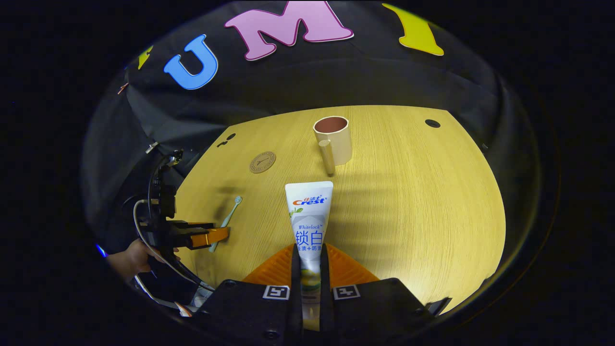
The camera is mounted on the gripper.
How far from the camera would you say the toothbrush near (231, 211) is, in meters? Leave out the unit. 0.365
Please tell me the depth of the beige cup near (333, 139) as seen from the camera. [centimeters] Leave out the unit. 31.6
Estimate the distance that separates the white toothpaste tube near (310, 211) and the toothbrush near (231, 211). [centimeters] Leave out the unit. 31.3
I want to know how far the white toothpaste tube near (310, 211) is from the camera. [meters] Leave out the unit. 0.138
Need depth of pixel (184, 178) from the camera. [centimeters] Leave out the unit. 82.1
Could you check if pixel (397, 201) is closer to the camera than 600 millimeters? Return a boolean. True
